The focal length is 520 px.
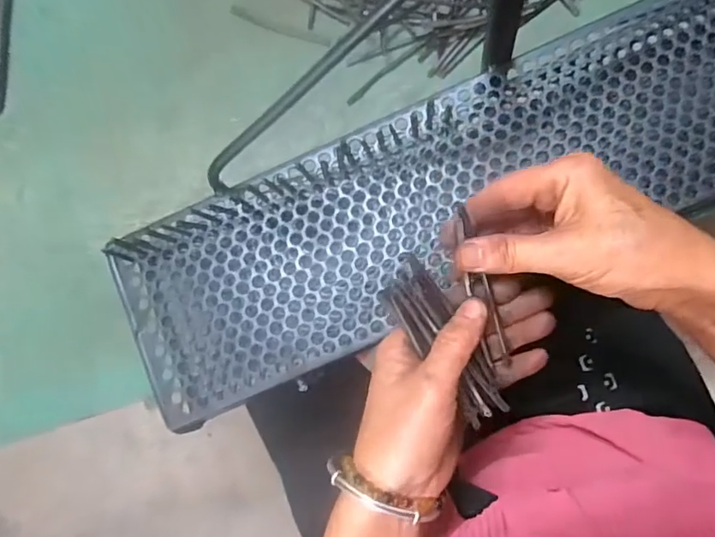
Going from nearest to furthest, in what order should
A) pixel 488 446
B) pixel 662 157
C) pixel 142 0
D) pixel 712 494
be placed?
pixel 712 494 → pixel 662 157 → pixel 488 446 → pixel 142 0

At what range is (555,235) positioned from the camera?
10.00 inches

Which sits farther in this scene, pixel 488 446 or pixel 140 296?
pixel 488 446

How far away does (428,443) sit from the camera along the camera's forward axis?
263 millimetres

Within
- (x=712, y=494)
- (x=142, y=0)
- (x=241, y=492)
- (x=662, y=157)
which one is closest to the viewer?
(x=712, y=494)

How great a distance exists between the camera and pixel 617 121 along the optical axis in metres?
0.336

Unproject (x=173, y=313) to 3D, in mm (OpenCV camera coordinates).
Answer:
(-125, 32, 376)

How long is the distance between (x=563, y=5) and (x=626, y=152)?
178 mm

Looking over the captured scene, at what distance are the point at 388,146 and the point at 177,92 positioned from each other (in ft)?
0.771

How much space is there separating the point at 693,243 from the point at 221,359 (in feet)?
0.951

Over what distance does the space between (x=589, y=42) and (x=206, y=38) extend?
32.7cm

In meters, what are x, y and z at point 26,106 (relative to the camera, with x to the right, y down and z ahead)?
(-0.299, -0.147, 0.513)

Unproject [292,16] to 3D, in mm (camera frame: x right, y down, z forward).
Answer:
(-54, -221, 474)

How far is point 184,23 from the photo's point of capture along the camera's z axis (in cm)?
48.7

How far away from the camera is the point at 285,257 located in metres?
0.368

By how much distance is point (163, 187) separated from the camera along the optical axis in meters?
0.484

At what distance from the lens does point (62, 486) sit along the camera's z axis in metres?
1.108

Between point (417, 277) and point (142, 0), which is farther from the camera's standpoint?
point (142, 0)

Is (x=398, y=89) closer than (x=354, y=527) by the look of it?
No

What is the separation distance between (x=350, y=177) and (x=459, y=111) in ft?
0.287

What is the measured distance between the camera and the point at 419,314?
0.942ft

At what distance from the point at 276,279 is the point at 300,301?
0.023 meters

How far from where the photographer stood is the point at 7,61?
0.514 metres
